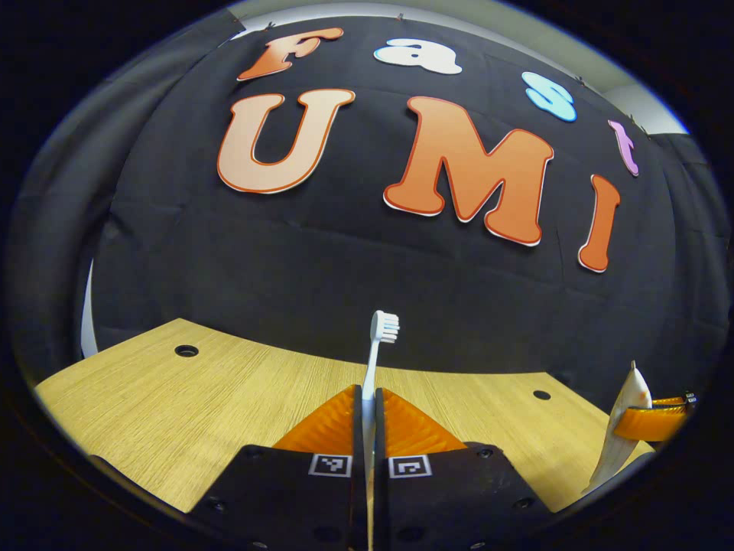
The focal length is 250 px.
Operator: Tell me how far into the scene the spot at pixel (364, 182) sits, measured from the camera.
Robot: Estimated at 469 mm.
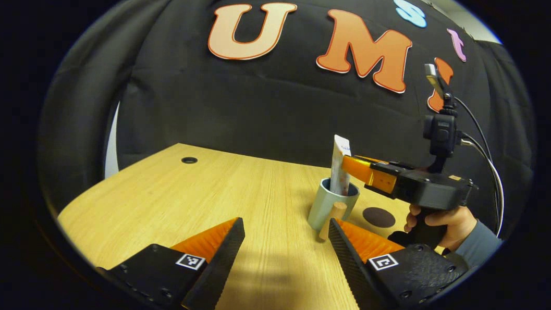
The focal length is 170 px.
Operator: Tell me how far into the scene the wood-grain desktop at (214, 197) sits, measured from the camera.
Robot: Estimated at 372 mm.
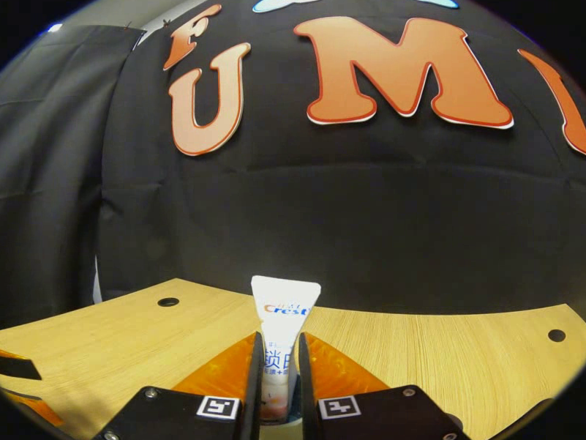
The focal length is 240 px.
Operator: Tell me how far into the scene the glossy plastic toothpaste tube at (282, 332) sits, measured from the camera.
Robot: Estimated at 130 mm.
